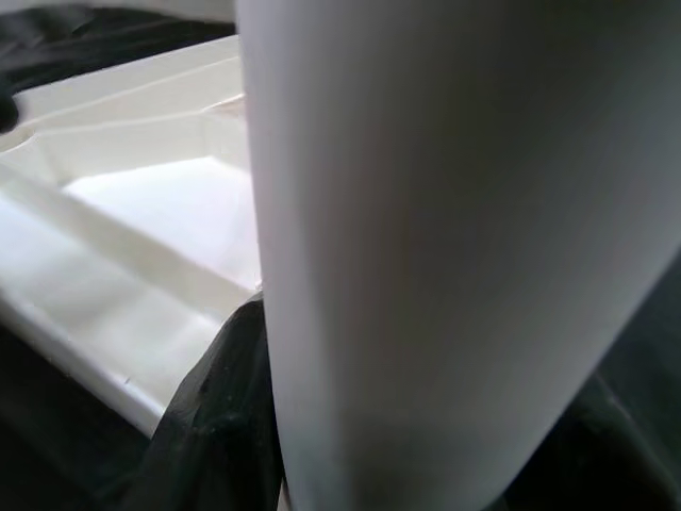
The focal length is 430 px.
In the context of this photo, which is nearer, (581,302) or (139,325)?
(581,302)

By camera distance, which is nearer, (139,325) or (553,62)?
(553,62)

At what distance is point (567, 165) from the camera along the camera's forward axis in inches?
1.82

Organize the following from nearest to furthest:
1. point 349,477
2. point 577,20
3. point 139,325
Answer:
point 577,20
point 349,477
point 139,325

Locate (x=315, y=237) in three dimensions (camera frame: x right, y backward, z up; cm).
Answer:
(-0.3, -5.7, 0.2)

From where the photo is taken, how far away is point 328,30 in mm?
46

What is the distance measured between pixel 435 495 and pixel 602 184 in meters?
0.046

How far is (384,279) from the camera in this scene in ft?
0.181

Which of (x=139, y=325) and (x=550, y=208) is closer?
(x=550, y=208)

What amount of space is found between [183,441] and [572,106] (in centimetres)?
6.1

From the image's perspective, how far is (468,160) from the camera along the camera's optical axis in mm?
47

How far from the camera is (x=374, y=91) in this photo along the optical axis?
0.047 m

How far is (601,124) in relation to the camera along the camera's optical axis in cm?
4.5

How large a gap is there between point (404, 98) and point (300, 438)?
0.158 ft

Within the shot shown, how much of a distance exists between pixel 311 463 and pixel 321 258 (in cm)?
3.1

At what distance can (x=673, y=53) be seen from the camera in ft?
0.138

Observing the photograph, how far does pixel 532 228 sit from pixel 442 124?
0.016 metres

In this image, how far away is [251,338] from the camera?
0.217 ft

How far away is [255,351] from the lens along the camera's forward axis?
64mm

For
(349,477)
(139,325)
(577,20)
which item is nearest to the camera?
(577,20)

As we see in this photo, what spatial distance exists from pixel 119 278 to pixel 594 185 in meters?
0.191

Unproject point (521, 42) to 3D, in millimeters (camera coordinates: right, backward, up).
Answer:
(18, -41, 20)

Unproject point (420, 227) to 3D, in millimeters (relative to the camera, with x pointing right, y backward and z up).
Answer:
(10, -51, 3)
